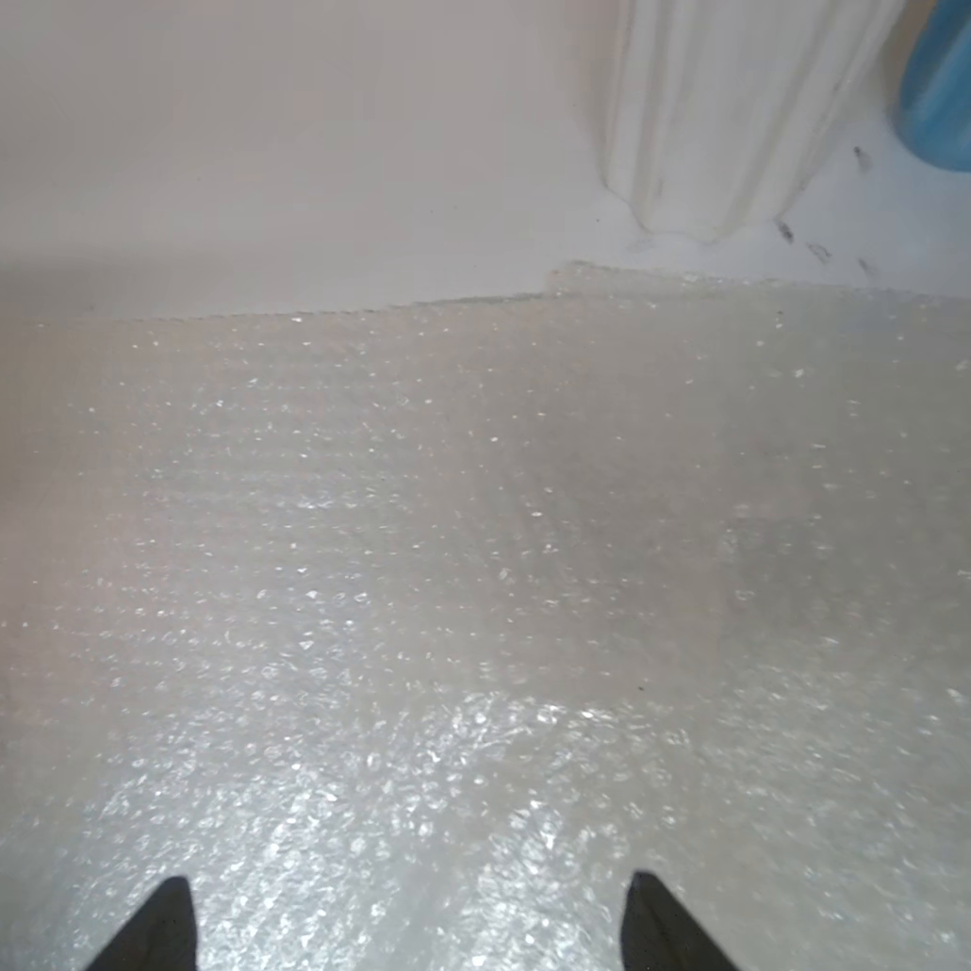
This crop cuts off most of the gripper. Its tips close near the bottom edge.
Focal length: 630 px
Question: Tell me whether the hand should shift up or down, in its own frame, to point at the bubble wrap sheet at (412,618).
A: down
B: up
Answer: A

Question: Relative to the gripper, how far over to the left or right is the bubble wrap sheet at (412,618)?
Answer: 0.5 centimeters right

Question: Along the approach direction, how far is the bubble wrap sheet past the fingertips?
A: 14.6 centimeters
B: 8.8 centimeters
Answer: A

